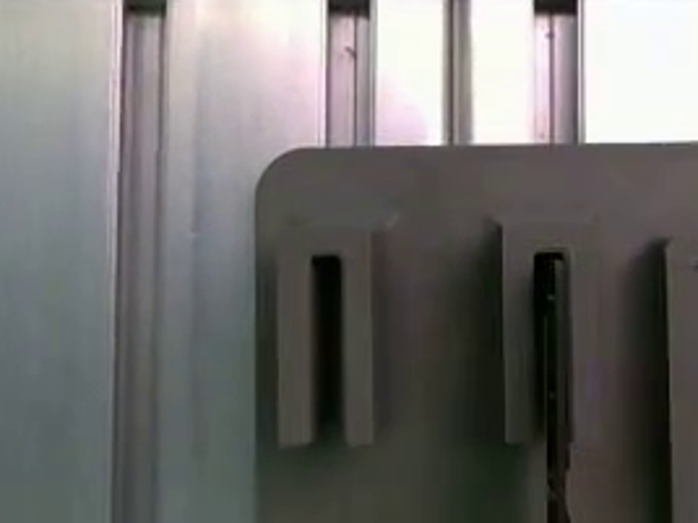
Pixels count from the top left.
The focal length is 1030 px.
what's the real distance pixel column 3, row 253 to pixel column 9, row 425 The distance is about 1.3 inches.
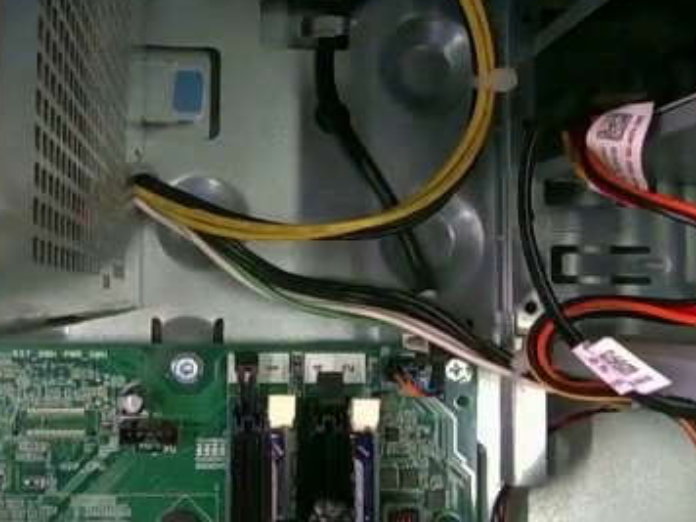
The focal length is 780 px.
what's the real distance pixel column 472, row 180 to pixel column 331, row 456 The distance is about 3.5 inches.
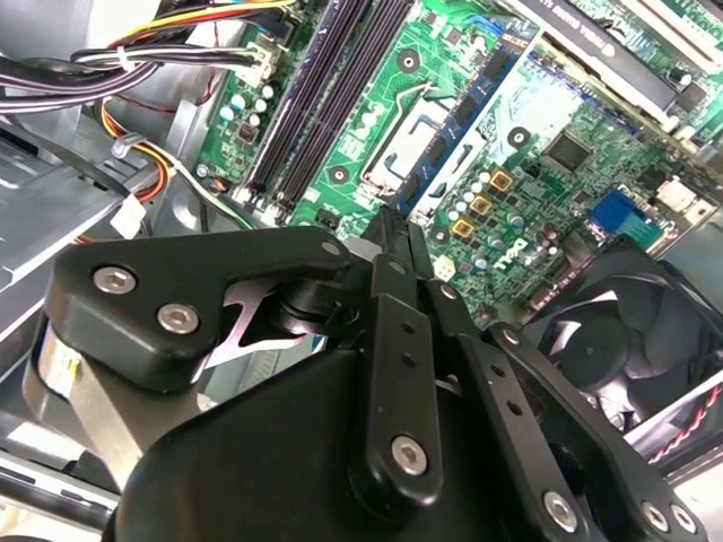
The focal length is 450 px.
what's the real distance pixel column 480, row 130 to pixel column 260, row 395 The distance is about 8.7 inches.
